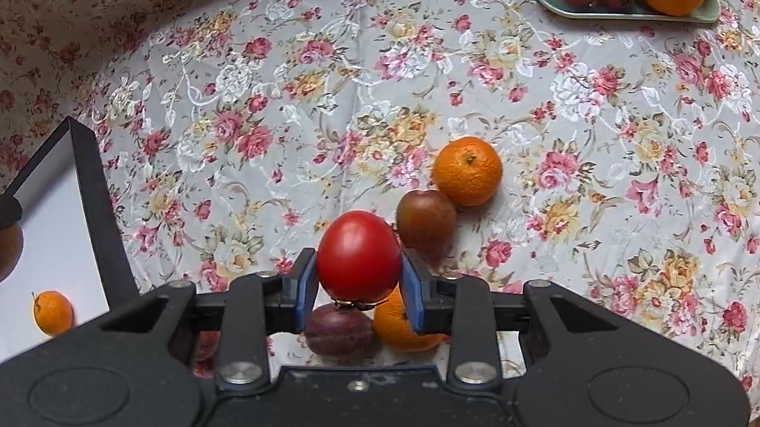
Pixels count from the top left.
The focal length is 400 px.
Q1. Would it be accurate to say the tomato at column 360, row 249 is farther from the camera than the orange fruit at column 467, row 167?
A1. No.

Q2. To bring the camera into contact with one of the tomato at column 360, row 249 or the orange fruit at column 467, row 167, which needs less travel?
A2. The tomato.

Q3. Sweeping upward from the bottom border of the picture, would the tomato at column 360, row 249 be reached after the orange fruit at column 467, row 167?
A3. No.

